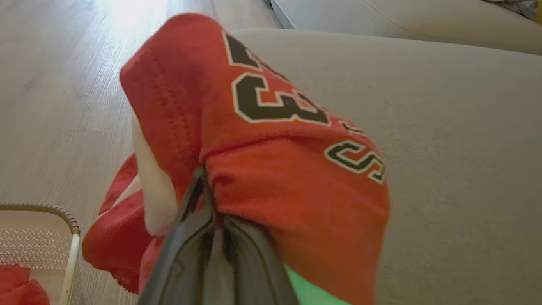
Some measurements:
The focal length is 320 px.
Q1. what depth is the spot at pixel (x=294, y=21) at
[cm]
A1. 124.2

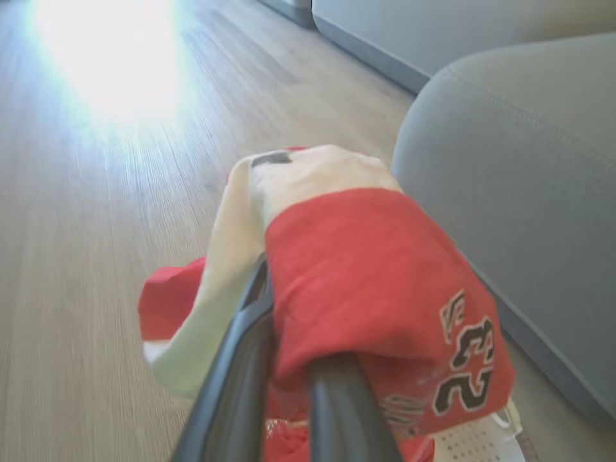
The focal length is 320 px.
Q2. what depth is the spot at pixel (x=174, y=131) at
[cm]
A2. 92.6

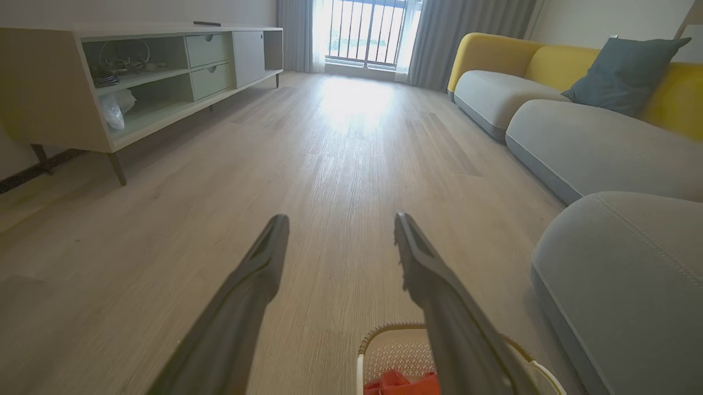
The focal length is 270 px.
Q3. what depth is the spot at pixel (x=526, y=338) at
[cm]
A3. 62.4

